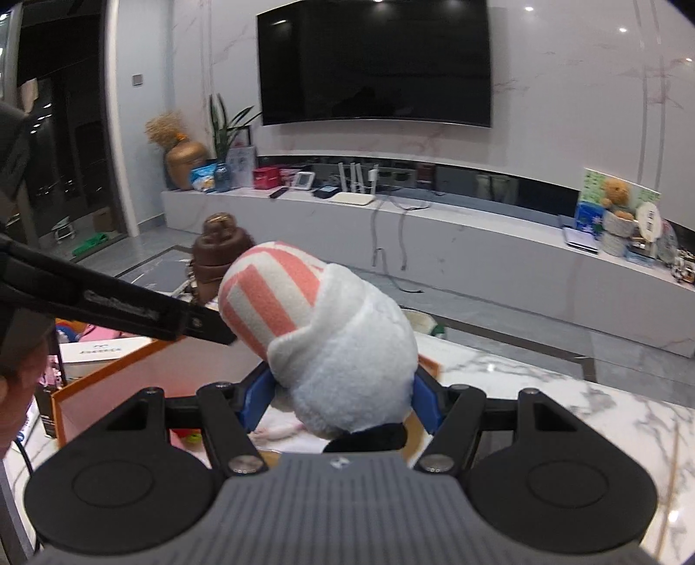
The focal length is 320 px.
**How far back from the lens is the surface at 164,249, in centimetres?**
195.3 cm

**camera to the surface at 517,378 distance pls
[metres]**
0.375 m

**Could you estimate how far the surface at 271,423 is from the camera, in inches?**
13.2 in

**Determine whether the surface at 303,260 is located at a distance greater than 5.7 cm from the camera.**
yes

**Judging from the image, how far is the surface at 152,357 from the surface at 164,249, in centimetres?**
198.4 cm

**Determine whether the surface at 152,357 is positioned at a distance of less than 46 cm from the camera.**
yes

